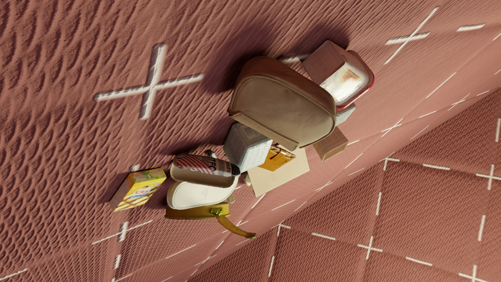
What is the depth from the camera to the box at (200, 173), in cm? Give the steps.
Edge pixels: (171, 165), (239, 175)
Real span parallel to the image plane ≈ 16.4 cm
Span in the image = √((239 − 171)² + (175 − 165)²) = 69 px
Focal length ≈ 360 px
Depth = focal length × real span / span in the image = 360 × 16.4 / 69 = 85.6 cm
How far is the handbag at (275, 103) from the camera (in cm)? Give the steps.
Edge pixels: (237, 77), (333, 130)
Real span parallel to the image plane ≈ 21.1 cm
Span in the image = √((333 − 237)² + (130 − 77)²) = 110 px
Depth = focal length × real span / span in the image = 360 × 21.1 / 110 = 69.1 cm
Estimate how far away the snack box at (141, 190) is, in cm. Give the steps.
Edge pixels: (154, 168), (118, 211)
Real span parallel to the image plane ≈ 13.4 cm
Span in the image = √((154 − 118)² + (211 − 168)²) = 56 px
Depth = focal length × real span / span in the image = 360 × 13.4 / 56 = 86.1 cm
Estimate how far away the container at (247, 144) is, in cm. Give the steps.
Edge pixels: (225, 139), (265, 160)
Real span parallel to the image plane ≈ 11.2 cm
Span in the image = √((265 − 225)² + (160 − 139)²) = 45 px
Depth = focal length × real span / span in the image = 360 × 11.2 / 45 = 89.6 cm
